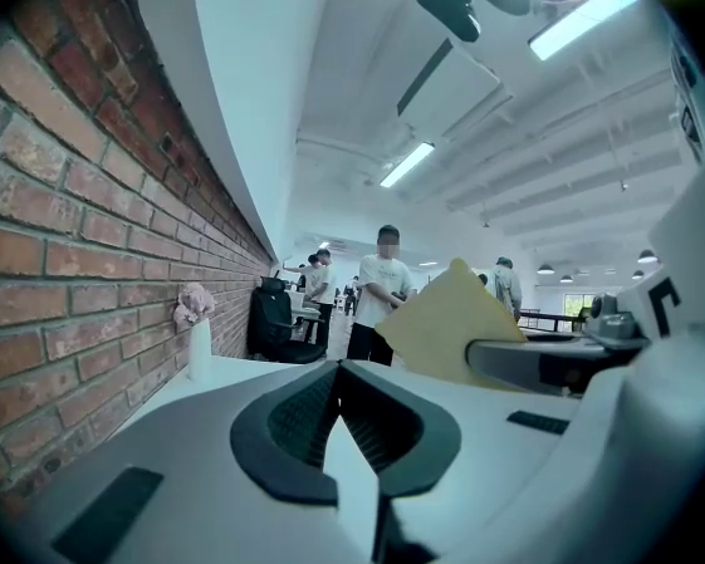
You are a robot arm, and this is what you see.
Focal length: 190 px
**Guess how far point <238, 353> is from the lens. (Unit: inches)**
Roughly 51.2 inches

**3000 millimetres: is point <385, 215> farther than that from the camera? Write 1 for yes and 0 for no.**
1

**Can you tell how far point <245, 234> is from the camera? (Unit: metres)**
Roughly 1.125 metres

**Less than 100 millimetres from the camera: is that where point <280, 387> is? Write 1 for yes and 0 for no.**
1

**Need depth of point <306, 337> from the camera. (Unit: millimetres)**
Roughly 2050 millimetres

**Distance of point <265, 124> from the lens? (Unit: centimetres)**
Roughly 56.4 centimetres

